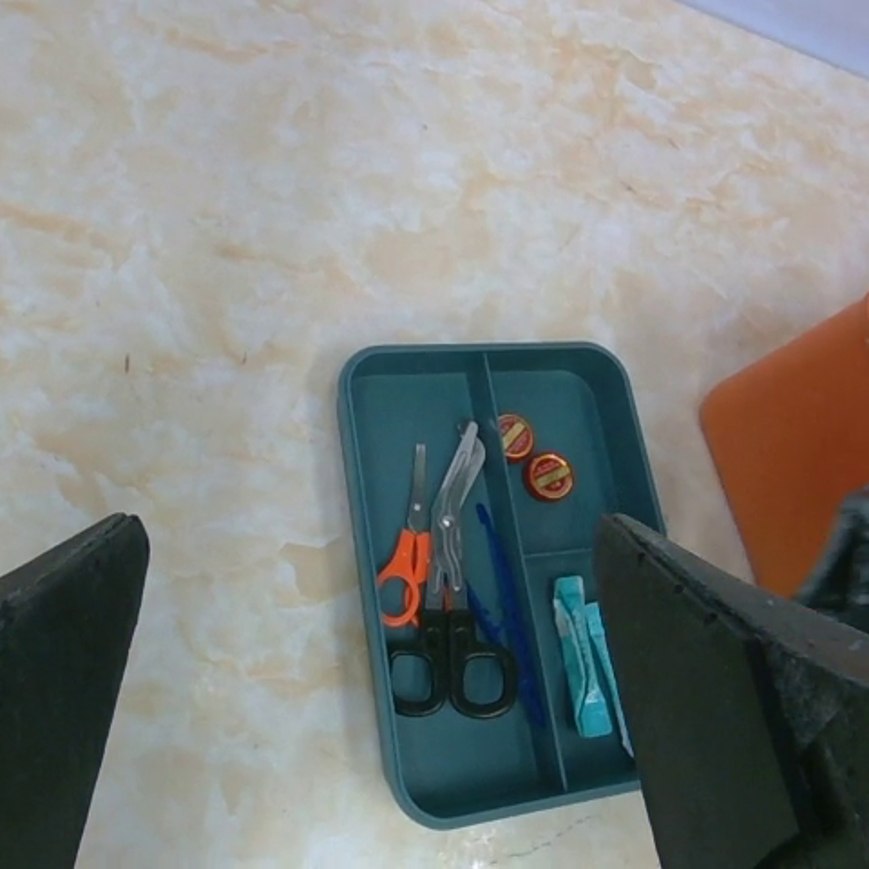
gripper goes 36 mm forward, fingertips short of the scissors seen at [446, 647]? Reply YES or NO. YES
gripper close to the teal compartment tray seen at [473, 770]: should it move right or left to line up? right
Name the horizontal side of the gripper, as seen in the picture, where the scissors is. right
